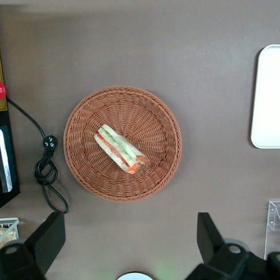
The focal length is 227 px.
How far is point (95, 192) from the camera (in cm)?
58.8
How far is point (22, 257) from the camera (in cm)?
9.8
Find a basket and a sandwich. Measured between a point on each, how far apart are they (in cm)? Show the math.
Basket: pixel (156, 111), depth ~ 56.9 cm
Sandwich: pixel (120, 149), depth ~ 52.0 cm
Offset in the image plane ~ 12.4 cm
Depth offset = 56.9 - 52.0 = 4.9 cm
Total distance = sqrt(offset in the image plane**2 + depth offset**2) = sqrt(12.4**2 + 4.9**2) = 13.3 cm
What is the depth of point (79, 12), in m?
0.550
